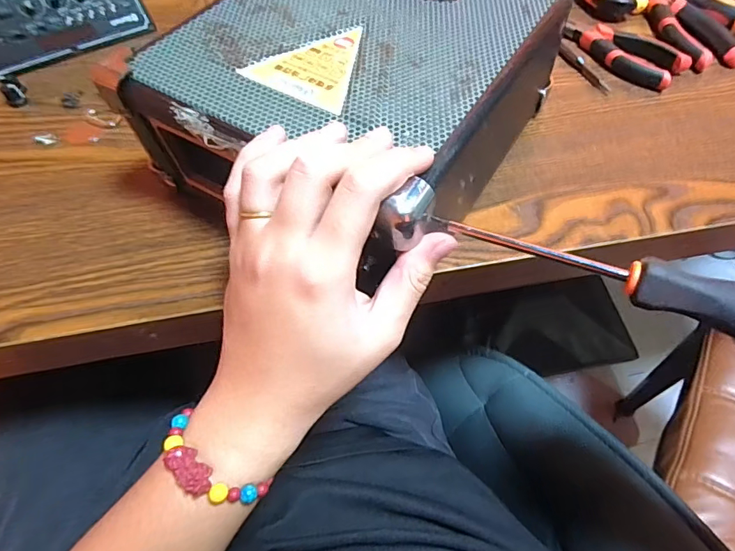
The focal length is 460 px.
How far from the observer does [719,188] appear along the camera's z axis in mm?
320

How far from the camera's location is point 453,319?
79.8 centimetres

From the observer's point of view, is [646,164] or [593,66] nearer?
[646,164]

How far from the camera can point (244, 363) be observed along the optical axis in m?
0.235

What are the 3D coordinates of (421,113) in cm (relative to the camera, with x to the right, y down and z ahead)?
(3.1, -9.0, 25.0)

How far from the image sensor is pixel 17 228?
0.344 metres

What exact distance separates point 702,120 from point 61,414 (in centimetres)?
62.0

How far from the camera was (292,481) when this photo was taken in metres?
0.321

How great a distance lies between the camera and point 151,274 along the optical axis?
1.046ft

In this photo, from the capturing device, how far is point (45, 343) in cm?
30.5

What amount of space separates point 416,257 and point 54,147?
1.068 feet

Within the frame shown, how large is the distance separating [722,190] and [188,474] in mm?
397

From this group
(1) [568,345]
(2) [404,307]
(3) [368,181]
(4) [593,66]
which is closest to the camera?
(3) [368,181]

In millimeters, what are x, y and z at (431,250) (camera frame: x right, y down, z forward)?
(33, -13, 227)

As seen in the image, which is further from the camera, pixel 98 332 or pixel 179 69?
pixel 98 332

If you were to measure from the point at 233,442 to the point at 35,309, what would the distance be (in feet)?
0.556

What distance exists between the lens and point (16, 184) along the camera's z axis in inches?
14.54

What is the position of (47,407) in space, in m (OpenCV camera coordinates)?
(-0.291, 0.120, 0.465)

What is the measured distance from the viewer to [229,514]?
23.7 cm

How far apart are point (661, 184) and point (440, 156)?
210 millimetres

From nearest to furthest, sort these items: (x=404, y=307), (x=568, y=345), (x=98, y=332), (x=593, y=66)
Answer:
(x=404, y=307)
(x=98, y=332)
(x=593, y=66)
(x=568, y=345)

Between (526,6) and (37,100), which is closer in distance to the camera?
(526,6)

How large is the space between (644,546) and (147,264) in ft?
1.368
